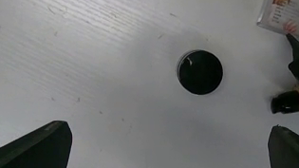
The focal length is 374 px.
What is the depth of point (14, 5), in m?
0.38
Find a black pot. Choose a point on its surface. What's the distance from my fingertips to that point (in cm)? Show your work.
Where the fingertips would meet: at (167, 131), depth: about 14.9 cm
Black pot: at (200, 72), depth: about 37.7 cm
Forward = object depth - fingertip depth = 37.7 - 14.9 = 22.8 cm
Right of the fingertips: about 2.5 cm
Down from the fingertips: about -3.4 cm
Total distance = sqrt(forward^2 + right^2 + down^2) = sqrt(22.8^2 + 2.5^2 + (-3.4)^2) = 23.2 cm
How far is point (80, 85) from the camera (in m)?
0.40
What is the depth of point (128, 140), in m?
0.41
